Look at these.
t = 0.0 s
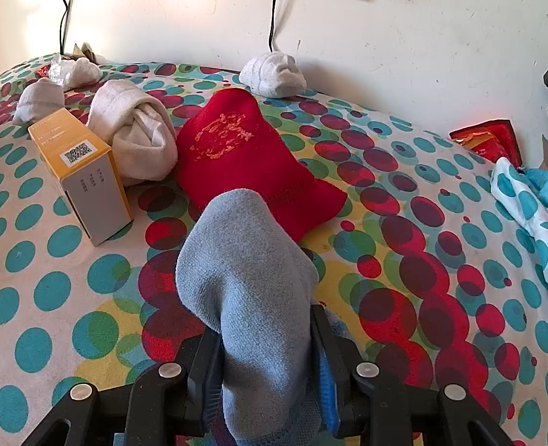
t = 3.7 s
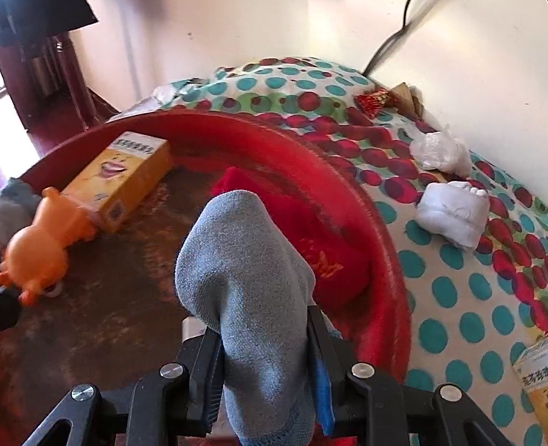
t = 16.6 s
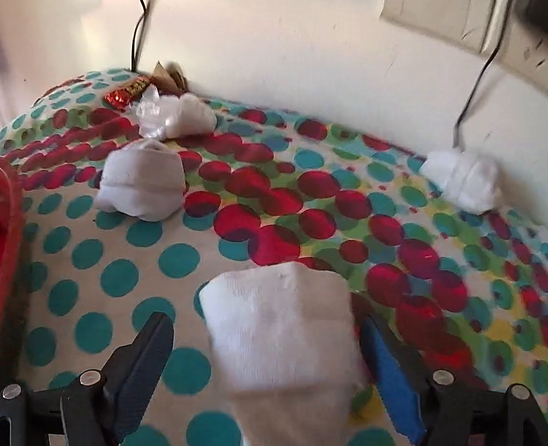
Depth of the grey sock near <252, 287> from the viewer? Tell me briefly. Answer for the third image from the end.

Estimated at 9.0 cm.

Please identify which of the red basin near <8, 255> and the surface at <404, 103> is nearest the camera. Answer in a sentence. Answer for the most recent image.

The red basin near <8, 255> is nearer the lens.

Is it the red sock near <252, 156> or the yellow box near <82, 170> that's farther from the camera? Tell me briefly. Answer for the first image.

Farther: the red sock

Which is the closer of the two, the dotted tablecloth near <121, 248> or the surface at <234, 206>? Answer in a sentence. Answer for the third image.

The dotted tablecloth near <121, 248> is the nearer one.

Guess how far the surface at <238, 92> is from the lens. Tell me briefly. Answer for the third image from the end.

Roughly 15.5 cm.

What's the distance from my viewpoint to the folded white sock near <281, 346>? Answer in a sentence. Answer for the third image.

Its depth is about 9.0 cm.

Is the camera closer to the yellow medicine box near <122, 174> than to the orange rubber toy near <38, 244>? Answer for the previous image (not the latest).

no

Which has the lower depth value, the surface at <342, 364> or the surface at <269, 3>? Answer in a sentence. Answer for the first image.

The surface at <342, 364> sits closer.

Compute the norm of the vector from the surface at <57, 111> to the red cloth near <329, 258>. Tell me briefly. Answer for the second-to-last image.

Close to 220.4 cm.

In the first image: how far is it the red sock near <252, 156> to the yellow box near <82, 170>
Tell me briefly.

Estimated: 8.3 cm.

